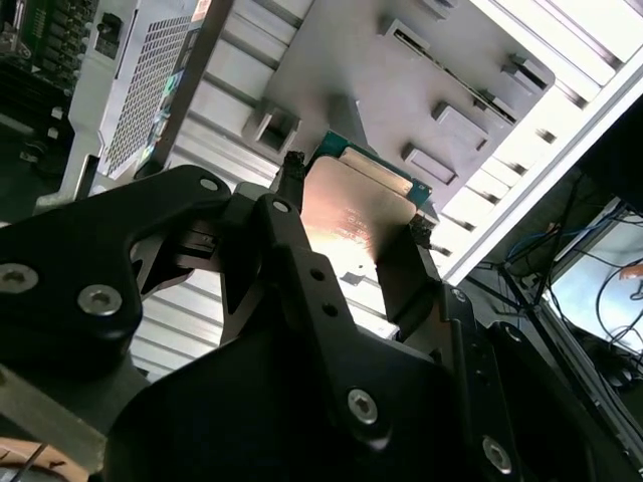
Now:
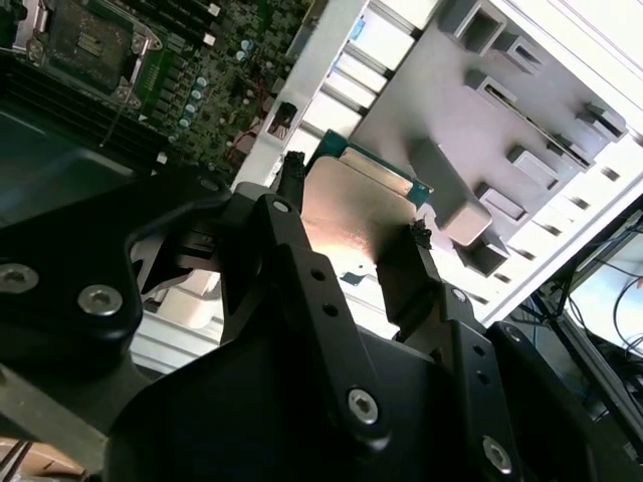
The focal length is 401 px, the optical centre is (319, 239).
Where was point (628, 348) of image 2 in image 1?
[612, 341]
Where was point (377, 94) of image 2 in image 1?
[286, 45]
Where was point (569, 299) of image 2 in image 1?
[549, 291]
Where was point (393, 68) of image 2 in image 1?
[300, 15]
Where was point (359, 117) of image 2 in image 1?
[269, 71]
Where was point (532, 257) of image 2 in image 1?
[472, 228]
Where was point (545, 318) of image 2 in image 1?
[521, 308]
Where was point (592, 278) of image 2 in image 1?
[572, 269]
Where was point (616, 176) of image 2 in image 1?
[553, 138]
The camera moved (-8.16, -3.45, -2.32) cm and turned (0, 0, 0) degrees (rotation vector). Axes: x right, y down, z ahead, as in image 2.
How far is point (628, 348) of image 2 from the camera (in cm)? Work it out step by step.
Match in image 1: (612, 341)
Lens distortion: small
Corrected for the turn = (612, 341) rotated by (0, 0, 0) degrees = (612, 341)
Parallax in x = 612 - 628 = -16 px
Pixels from centre = 612 - 319 = 293 px
Depth = (focal length * move right - pixels from centre * move ahead) / parallax = (401 * (-8.16) - 293 * (-2.32)) / (-16) = (-3272.16 - (-679.76)) / (-16) = -2592.4 / (-16) = 162.0 cm
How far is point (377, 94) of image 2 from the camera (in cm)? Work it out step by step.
Match in image 1: (286, 45)
Lens distortion: small
Corrected for the turn = (286, 45) rotated by (0, 0, 0) degrees = (286, 45)
Parallax in x = 286 - 377 = -91 px
Pixels from centre = 286 - 319 = -33 px
Depth = (focal length * move right - pixels from centre * move ahead) / parallax = (401 * (-8.16) - (-33) * (-2.32)) / (-91) = (-3272.16 - 76.56) / (-91) = -3348.72 / (-91) = 36.8 cm
